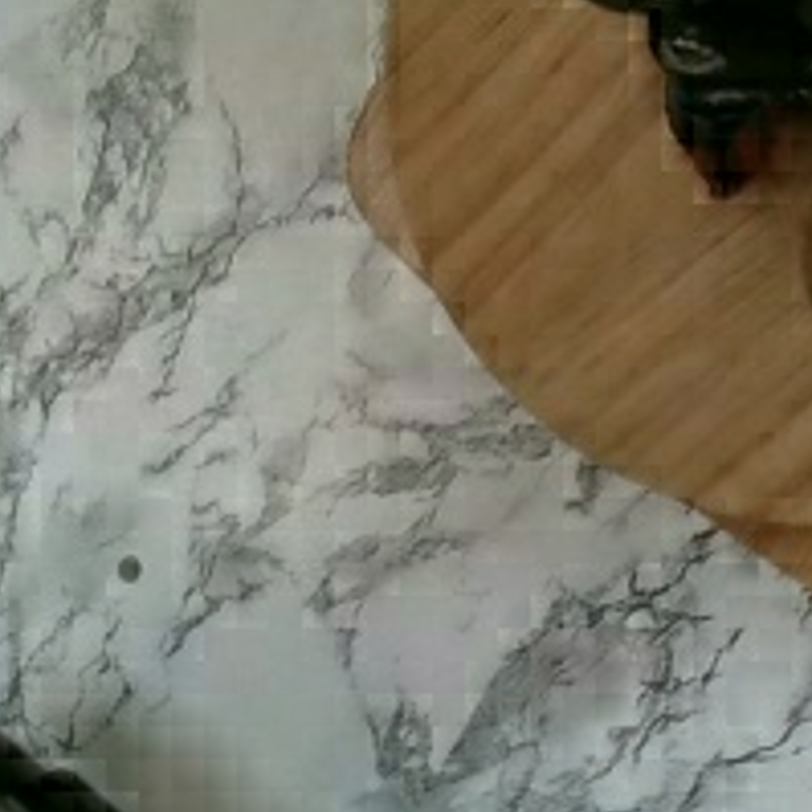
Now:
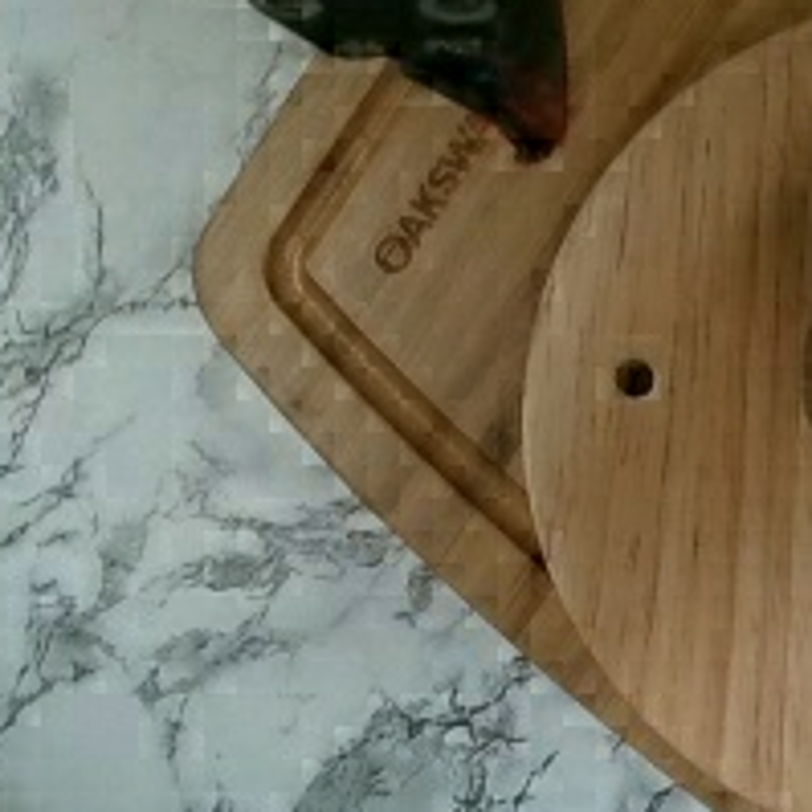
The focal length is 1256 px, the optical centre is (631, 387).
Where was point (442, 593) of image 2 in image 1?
[613, 481]
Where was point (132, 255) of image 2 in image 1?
[272, 170]
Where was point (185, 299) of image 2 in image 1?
[330, 209]
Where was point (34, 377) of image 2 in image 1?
[181, 300]
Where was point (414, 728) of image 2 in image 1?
[595, 615]
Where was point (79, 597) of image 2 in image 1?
[242, 515]
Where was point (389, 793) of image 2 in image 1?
[573, 682]
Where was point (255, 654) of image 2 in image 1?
[426, 555]
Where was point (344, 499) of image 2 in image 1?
[503, 396]
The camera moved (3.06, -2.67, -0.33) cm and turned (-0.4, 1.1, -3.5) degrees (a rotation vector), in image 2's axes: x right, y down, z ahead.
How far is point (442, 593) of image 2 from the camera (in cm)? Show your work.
In image 1: (613, 481)
Lens distortion: small
Corrected for the turn = (613, 481) rotated by (0.4, -1.1, 3.5) degrees = (583, 470)
Shift in x = 583 − 442 = 141 px
Pixels from centre = 583 − 631 = -48 px
Depth = (focal length × move right − pixels from centre × move ahead) / shift = (1256 × 3.06 − (-48) × (-0.33)) / 141 = (3843.36 − 15.84) / 141 = 3827.52 / 141 = 27.1 cm
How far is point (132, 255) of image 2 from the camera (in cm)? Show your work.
In image 1: (272, 170)
Lens distortion: small
Corrected for the turn = (272, 170) rotated by (0.4, -1.1, 3.5) degrees = (260, 137)
Shift in x = 260 − 132 = 128 px
Pixels from centre = 260 − 631 = -371 px
Depth = (focal length × move right − pixels from centre × move ahead) / shift = (1256 × 3.06 − (-371) × (-0.33)) / 128 = (3843.36 − 122.43) / 128 = 3720.93 / 128 = 29.1 cm
